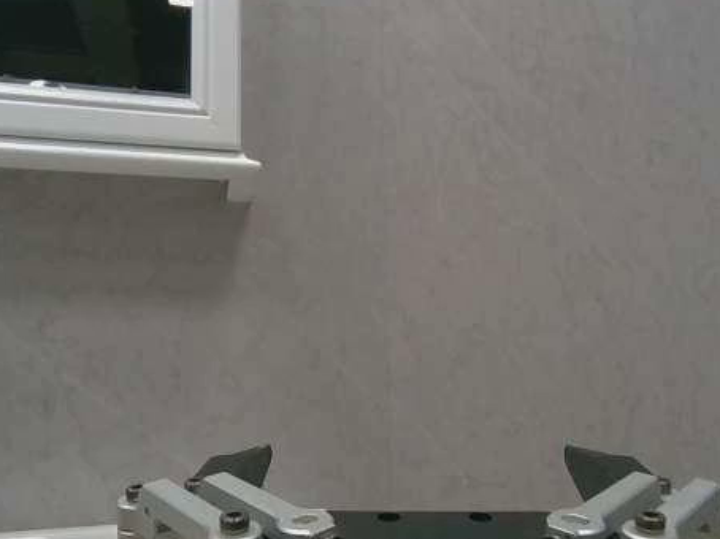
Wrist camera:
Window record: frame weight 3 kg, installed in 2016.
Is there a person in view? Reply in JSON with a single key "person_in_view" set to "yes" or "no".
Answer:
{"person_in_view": "no"}
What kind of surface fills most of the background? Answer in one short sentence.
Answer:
A plain grey wall with faint mottled marks fills most of the background.
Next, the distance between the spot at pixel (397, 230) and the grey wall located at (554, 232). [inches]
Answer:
8.7
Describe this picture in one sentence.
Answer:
A two-fingered gripper with silver links and dark tips is at the bottom, in front of a grey wall with part of a white-framed window at the upper left.
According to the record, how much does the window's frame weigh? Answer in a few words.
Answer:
3 kg
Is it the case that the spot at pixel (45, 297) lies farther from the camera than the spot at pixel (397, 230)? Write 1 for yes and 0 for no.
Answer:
0
